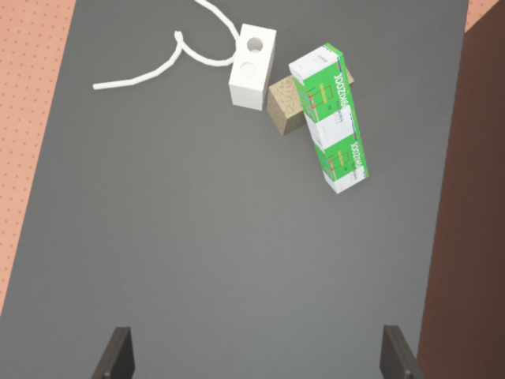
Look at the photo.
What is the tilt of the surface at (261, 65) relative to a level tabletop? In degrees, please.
Around 0°

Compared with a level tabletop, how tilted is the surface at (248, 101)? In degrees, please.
Around 90°

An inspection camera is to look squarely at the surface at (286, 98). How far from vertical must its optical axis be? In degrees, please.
Around 0°

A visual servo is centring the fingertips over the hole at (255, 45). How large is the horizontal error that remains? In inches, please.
Around 10 in

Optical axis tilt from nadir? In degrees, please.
Around 6°

